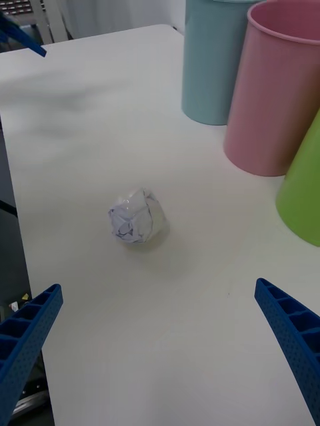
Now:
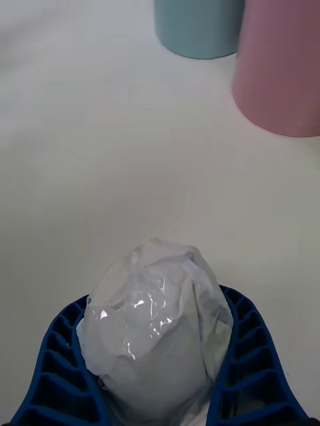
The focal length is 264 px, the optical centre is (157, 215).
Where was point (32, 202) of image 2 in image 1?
[85, 186]
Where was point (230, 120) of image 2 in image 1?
[219, 161]
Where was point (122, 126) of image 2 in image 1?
[151, 154]
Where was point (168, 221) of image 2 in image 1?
[171, 209]
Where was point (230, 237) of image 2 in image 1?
[208, 224]
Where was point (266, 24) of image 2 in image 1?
[241, 109]
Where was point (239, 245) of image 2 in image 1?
[213, 229]
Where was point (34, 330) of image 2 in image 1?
[75, 256]
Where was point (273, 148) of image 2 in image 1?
[243, 180]
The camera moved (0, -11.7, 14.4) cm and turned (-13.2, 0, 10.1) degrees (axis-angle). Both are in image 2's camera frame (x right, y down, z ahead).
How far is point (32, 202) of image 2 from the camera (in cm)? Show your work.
In image 1: (85, 186)
Lens distortion: small
Corrected for the turn = (85, 186) rotated by (13.2, 0, -10.1) degrees = (72, 136)
Disparity in y = 136 - 202 = -66 px
Pixels from centre = 136 - 215 = -79 px
Depth = (focal length * move down - pixels from centre * move ahead) / disparity = (264 * (-11.7) - (-79) * 14.4) / (-66) = (-3088.8 - (-1137.6)) / (-66) = -1951.2 / (-66) = 29.6 cm
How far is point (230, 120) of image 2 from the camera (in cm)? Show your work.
In image 1: (219, 161)
Lens distortion: small
Corrected for the turn = (219, 161) rotated by (13.2, 0, -10.1) degrees = (207, 82)
Disparity in y = 82 - 120 = -38 px
Pixels from centre = 82 - 215 = -133 px
Depth = (focal length * move down - pixels from centre * move ahead) / disparity = (264 * (-11.7) - (-133) * 14.4) / (-38) = (-3088.8 - (-1915.2)) / (-38) = -1173.6 / (-38) = 30.9 cm
